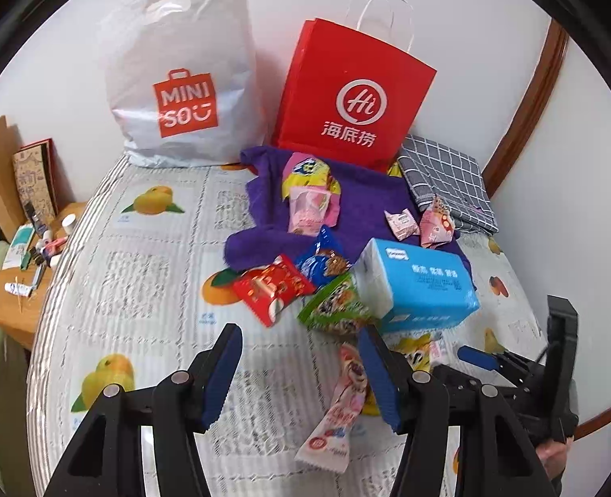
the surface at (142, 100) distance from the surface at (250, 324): 341 mm
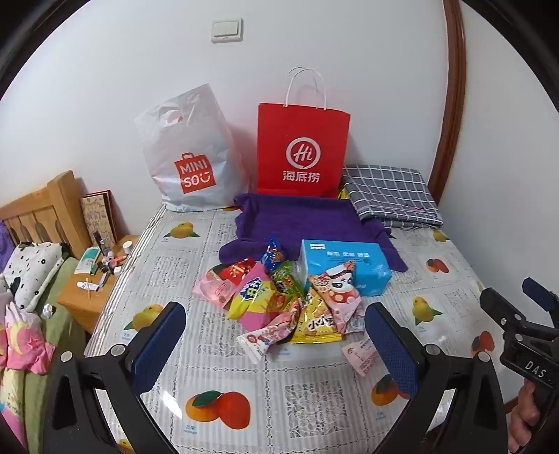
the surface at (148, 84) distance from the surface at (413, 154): 928 mm
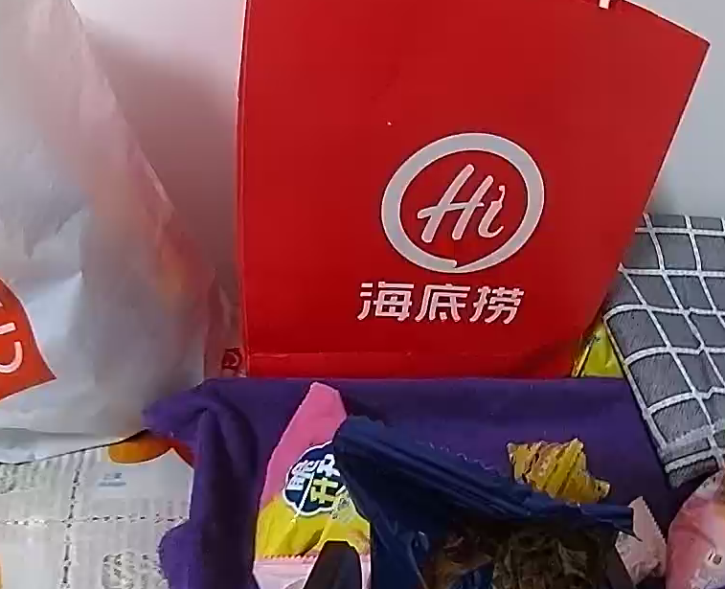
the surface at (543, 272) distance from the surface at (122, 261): 229 mm
